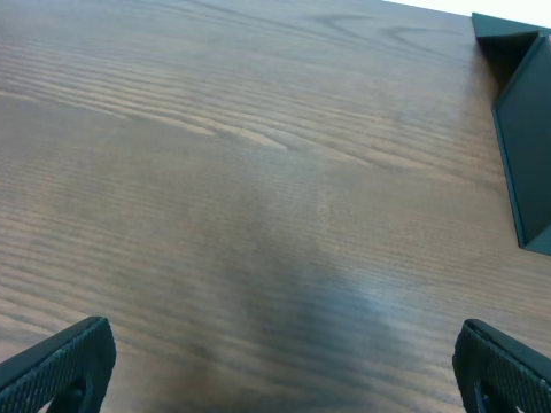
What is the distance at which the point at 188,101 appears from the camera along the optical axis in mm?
338

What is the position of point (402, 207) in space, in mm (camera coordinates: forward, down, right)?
(283, 0, 97)

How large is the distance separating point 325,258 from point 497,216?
14.7 cm

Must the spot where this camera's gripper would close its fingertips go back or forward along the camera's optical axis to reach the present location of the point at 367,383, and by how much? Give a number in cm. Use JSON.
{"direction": "forward", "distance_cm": 10.6}

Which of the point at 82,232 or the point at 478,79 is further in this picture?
the point at 478,79

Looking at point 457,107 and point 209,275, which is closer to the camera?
point 209,275

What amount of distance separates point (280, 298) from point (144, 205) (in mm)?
116

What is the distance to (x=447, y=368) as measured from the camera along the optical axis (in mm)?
209

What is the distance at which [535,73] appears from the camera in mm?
299

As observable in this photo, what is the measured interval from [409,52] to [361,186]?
23.7 centimetres

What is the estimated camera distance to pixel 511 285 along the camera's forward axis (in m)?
0.248

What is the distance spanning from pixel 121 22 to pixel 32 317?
1.114 feet

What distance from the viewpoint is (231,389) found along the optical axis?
0.637 ft

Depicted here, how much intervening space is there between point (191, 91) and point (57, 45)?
153 mm

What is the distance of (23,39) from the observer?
0.375 meters

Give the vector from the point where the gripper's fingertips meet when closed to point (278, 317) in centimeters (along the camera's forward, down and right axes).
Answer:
(12.5, 3.2, 0.1)

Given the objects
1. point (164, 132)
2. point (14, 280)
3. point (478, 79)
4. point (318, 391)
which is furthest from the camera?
point (478, 79)

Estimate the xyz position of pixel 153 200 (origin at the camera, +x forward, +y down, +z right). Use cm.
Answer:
(26.6, -0.4, -8.7)

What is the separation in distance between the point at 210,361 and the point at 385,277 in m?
0.121

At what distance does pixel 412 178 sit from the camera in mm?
303

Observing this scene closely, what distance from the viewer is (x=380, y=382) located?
0.202 m

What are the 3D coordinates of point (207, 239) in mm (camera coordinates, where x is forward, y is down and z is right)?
(250, 22, -45)

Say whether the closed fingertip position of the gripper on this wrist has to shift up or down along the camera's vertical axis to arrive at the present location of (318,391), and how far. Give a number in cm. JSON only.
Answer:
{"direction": "down", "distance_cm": 6.5}

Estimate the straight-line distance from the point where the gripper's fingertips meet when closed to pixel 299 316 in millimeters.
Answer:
131

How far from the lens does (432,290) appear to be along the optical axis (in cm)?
24.0

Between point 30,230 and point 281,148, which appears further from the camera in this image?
point 281,148

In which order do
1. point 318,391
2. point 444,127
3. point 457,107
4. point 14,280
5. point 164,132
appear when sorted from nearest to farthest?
point 318,391 → point 14,280 → point 164,132 → point 444,127 → point 457,107
